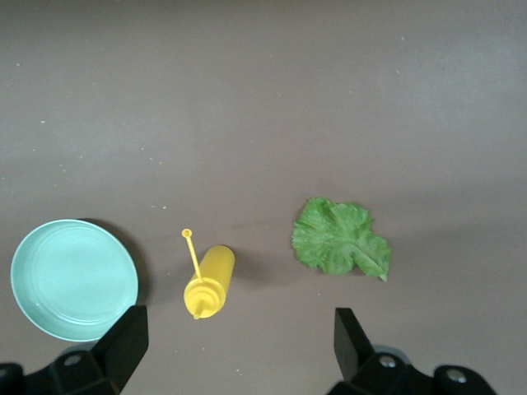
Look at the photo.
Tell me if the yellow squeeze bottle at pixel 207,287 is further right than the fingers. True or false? false
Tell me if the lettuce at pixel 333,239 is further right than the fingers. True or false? true
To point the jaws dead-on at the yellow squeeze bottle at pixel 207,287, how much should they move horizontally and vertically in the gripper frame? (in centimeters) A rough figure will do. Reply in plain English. The in-plane displacement from the gripper axis to the yellow squeeze bottle at pixel 207,287 amounts to 5 centimeters to the left and 6 centimeters down.
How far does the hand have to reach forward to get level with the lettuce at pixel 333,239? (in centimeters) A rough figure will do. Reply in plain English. Only counting the approach direction, the lettuce at pixel 333,239 is forward of the fingertip plane by 31 centimeters.
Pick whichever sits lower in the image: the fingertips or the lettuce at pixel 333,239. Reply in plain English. In the image, the fingertips appear lower than the lettuce at pixel 333,239.
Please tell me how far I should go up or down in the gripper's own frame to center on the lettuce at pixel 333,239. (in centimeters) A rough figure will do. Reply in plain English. For the arm to point straight at the lettuce at pixel 333,239, its up/down shift in the gripper's frame is 4 centimeters down.
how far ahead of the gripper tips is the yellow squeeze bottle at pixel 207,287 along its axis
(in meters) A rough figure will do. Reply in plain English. The fingertips would draw even with the yellow squeeze bottle at pixel 207,287 after a forward move of 0.18 meters.
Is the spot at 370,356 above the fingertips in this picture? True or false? False.
